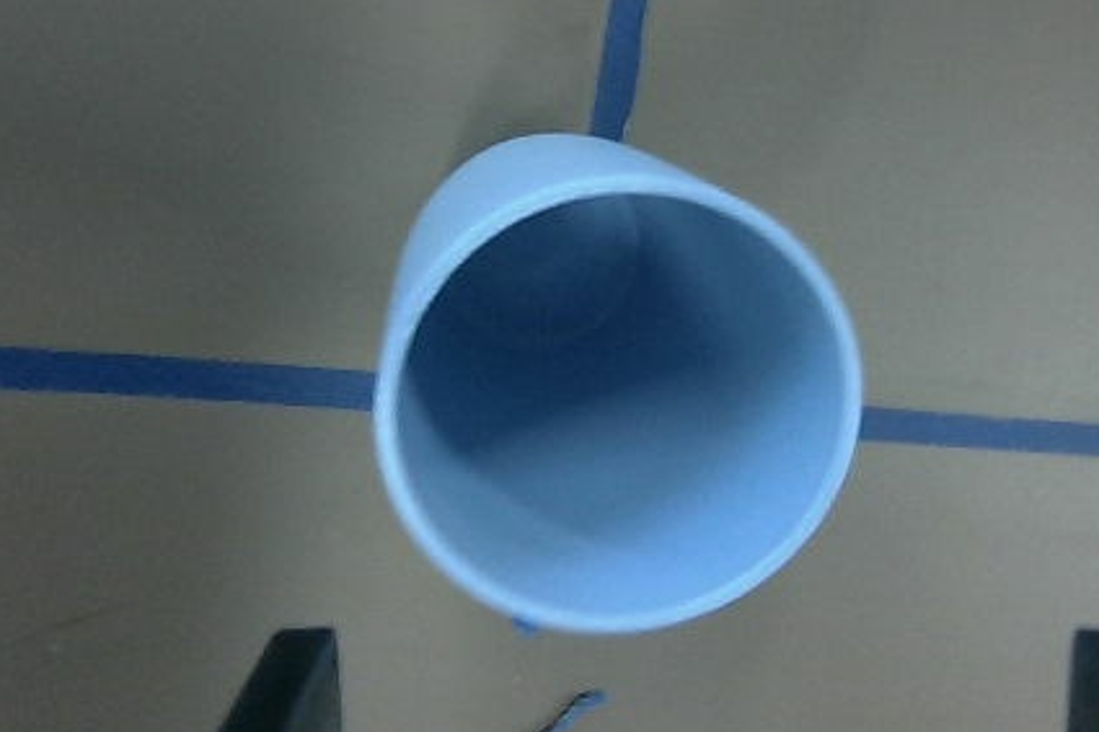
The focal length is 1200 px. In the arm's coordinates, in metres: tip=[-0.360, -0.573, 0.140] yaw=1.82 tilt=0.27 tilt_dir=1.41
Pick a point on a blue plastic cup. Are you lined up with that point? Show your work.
Blue plastic cup: at (585, 309)
Going straight down, the gripper lands at: (513, 353)
Gap right in the picture ≈ 0.019 m
Gap up in the picture ≈ 0.007 m
Picture right, in the arm's axes = (cos(yaw), sin(yaw)) = (cos(1.82), sin(1.82)) = (-0.247, 0.969)
Picture up, in the arm's axes = (-sin(yaw), cos(yaw)) = (-0.969, -0.247)
Move = gap right × picture right + gap up × picture up = 0.019 × (-0.247, 0.969) + 0.007 × (-0.969, -0.247) = (-0.011, 0.017) m
Goal = tip + move = (-0.360, -0.573) + (-0.011, 0.017) = (-0.371, -0.556) m
Length of the move = √((-0.011)² + 0.017²) = 0.02025 m
Lined up (within 0.02 m)? 0.02025 ≥ 0.02, so no
